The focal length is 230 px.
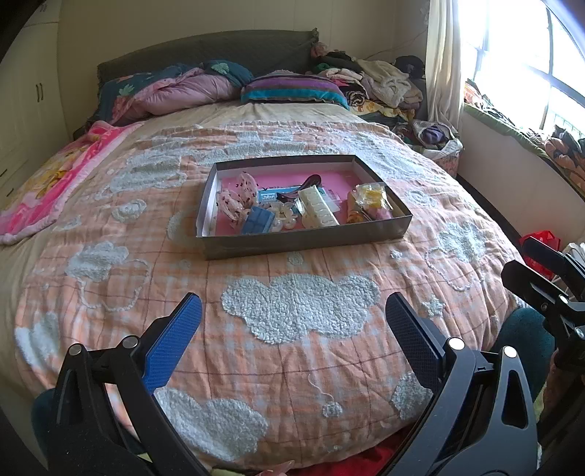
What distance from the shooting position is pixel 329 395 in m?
0.18

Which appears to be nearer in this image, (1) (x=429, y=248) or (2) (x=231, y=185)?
(1) (x=429, y=248)

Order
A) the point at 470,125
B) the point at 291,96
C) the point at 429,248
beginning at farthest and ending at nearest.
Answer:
the point at 470,125, the point at 291,96, the point at 429,248

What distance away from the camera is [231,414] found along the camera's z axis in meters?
0.16

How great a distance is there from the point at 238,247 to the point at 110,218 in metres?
0.29

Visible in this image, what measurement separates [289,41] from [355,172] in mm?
1931

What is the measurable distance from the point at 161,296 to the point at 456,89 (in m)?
2.11

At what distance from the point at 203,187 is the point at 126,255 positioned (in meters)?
0.20

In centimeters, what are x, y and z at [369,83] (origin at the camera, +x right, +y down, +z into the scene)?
(61.4, -121.3, 140.9)

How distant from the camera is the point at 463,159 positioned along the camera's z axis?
1367 mm

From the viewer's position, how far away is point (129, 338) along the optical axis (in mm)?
64

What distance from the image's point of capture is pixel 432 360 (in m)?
0.06

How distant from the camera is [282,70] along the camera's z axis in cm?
136.2

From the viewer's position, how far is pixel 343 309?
24.5 cm

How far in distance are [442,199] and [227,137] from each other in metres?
0.62

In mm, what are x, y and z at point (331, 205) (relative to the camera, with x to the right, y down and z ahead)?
(63, -53, 359)

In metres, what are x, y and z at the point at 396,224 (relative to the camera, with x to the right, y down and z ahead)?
(0.150, -0.019, 0.302)

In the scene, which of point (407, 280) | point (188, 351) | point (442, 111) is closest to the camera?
point (188, 351)

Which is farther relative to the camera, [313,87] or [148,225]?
[313,87]

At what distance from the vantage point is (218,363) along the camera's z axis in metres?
0.19

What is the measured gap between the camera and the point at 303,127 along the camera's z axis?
0.72m

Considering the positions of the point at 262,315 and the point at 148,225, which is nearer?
the point at 262,315

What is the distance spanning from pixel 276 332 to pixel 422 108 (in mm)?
2026
